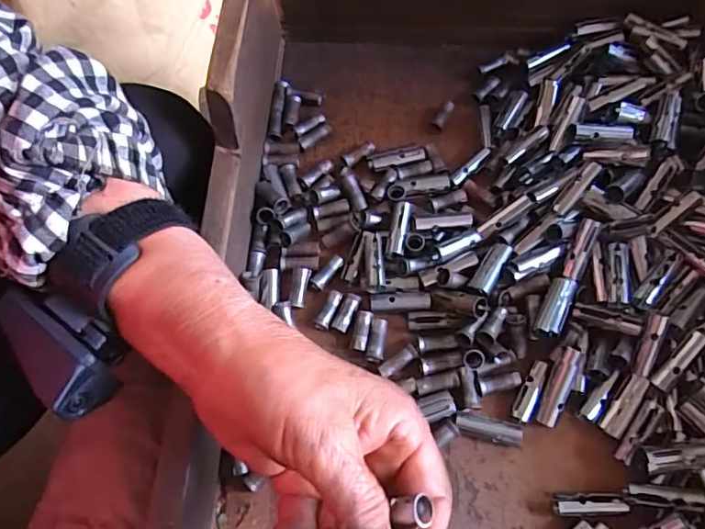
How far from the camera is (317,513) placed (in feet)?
0.777

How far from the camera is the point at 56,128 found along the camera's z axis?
25.9 centimetres

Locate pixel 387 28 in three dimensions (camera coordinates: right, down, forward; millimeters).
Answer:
(27, -181, 419)

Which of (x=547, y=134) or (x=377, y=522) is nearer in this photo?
(x=377, y=522)

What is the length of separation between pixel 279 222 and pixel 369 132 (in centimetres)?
10.1

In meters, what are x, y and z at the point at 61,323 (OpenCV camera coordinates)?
(-0.134, 0.027, 0.259)

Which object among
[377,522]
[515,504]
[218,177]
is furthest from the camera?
[218,177]

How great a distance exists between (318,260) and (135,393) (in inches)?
5.43

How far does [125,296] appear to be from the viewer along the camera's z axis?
244mm

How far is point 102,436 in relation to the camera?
324mm

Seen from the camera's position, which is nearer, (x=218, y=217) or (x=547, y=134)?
(x=218, y=217)

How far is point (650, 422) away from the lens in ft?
0.941

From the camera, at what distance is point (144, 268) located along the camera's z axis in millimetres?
244

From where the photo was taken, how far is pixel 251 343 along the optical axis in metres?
0.223

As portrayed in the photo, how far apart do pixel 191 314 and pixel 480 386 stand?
0.170 metres

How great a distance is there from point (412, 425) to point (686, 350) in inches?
6.53

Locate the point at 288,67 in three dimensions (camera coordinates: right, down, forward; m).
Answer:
(-0.051, -0.157, 0.438)

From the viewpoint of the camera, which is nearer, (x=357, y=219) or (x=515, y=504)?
(x=515, y=504)

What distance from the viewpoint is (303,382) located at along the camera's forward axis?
21.3 centimetres

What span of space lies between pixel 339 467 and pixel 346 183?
20.7cm

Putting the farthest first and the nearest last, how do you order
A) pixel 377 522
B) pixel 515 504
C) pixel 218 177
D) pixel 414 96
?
pixel 414 96 > pixel 218 177 > pixel 515 504 > pixel 377 522

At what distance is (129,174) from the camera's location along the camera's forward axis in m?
0.271

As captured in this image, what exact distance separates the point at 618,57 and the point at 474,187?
13.4cm
